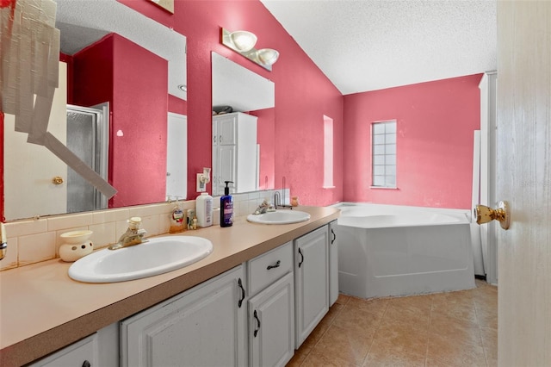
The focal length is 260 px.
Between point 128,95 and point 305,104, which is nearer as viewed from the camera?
point 128,95

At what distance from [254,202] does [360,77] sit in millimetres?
2499

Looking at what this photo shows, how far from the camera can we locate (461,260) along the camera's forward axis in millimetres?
2590

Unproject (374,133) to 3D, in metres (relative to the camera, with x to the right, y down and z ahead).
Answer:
(1.54, -0.78, 4.06)

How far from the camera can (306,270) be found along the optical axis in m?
1.67

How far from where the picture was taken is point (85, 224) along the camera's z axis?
106 centimetres

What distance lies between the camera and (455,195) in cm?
344

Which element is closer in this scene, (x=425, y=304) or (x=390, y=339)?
(x=390, y=339)

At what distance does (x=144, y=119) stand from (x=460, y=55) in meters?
3.27

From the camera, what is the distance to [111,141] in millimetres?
1171

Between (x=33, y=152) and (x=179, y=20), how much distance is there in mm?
1048

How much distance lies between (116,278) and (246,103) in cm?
162

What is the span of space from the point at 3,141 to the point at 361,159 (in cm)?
391

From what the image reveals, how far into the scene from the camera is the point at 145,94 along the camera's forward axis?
1.32 meters

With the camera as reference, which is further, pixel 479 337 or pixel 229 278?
pixel 479 337

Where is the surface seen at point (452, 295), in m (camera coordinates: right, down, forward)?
(1.68, 1.06, 2.50)

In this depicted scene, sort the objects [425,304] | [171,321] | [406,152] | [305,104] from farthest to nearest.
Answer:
[406,152] → [305,104] → [425,304] → [171,321]

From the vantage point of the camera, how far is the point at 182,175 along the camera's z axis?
1.52 meters

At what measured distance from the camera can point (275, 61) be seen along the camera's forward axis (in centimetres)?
226

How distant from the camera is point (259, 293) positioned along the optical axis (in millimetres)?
1235

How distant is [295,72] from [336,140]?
4.71 feet

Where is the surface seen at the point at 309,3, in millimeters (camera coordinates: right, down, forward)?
(281, -1486, 2176)

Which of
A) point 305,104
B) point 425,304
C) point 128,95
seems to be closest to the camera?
point 128,95
